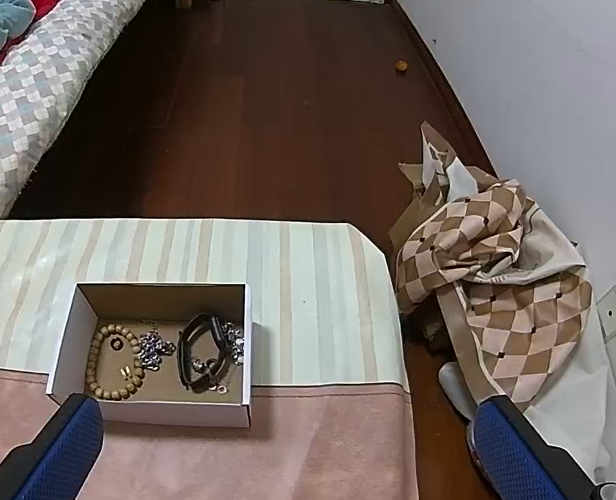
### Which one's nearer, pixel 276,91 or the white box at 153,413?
the white box at 153,413

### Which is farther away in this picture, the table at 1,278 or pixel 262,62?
Pixel 262,62 is farther.

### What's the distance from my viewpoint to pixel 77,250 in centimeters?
Around 51.6 centimetres.

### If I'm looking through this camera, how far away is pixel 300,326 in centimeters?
It's 47.5 centimetres away.

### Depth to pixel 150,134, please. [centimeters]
Maybe 136.7 centimetres.

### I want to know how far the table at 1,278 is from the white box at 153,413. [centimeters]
Around 30.3 centimetres.

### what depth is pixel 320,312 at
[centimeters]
Maybe 48.6 centimetres.

